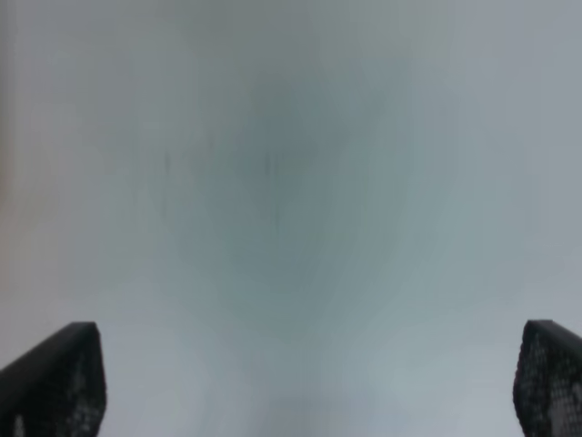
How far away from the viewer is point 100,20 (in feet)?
1.23

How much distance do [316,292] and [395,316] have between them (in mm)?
56

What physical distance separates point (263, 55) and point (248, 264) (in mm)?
142

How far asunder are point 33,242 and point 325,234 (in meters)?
0.20

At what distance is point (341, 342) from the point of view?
1.253ft

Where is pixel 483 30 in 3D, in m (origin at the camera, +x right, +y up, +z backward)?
(0.128, 0.127, -0.376)

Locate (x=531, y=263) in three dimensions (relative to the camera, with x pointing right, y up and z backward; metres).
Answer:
(0.163, -0.030, -0.381)

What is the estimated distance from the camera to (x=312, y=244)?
0.38m

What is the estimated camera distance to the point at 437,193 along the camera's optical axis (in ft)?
1.24

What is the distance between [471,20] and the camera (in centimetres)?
37.6

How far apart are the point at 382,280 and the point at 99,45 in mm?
248

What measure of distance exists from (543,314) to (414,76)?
185mm

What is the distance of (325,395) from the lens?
38.3cm

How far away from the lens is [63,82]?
37.5 centimetres

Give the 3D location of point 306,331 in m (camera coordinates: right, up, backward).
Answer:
(0.009, -0.077, -0.381)

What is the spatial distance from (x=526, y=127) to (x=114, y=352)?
319 mm

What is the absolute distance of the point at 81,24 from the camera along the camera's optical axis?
0.37 meters

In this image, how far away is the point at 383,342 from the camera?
382 millimetres
